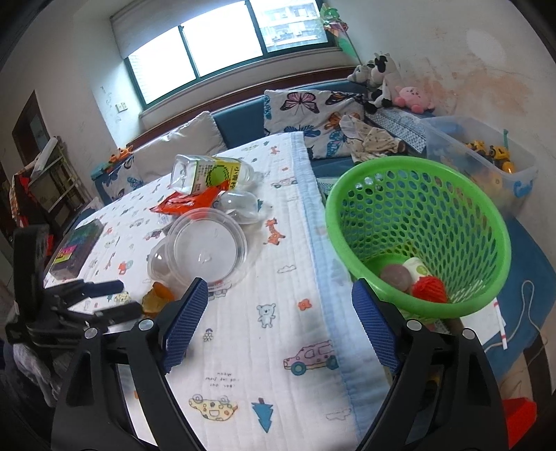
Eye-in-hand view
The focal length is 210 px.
distance the point at column 173, row 83 to the point at column 316, row 144 (centimetres)	172.7
nearer of the point at column 155, row 267 and the point at column 205, row 181	point at column 155, row 267
the point at column 316, row 144 observed depth (centimetres)	106.1
the point at column 409, row 190 to the point at column 205, row 181 straight line (centimetres)	34.7
the point at column 187, row 143 depth beyond the point at column 409, row 190 (centimetres)	79.3
the point at column 340, row 269 range from camera (centimetres)	21.1
the point at column 173, row 83 depth (centimetres)	163.6
